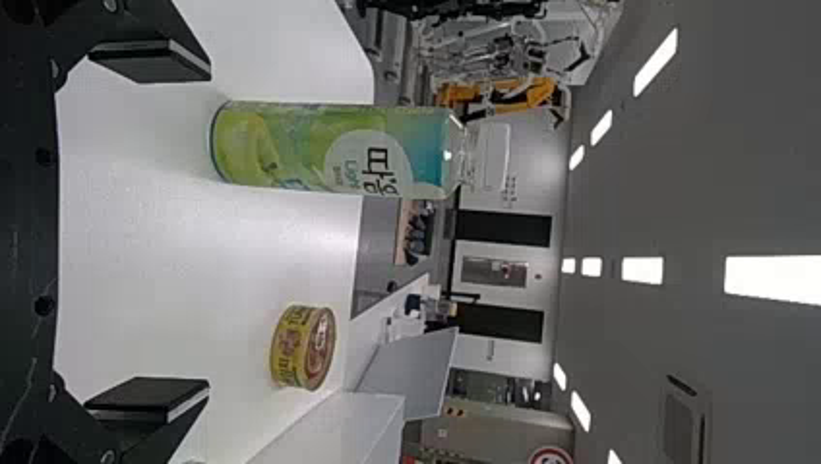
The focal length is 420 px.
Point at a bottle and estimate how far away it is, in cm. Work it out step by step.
Location: (339, 149)
Opposite edges: (345, 192), (348, 107)
Apparent span = √((348 − 345)² + (192 − 107)²) = 85 px
True span ≈ 5.0 cm
Distance = focal length × true span / apparent span = 420 × 5.0 / 85 = 24.7 cm
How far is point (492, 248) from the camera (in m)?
10.56
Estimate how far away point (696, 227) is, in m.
3.73
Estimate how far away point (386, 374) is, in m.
1.03
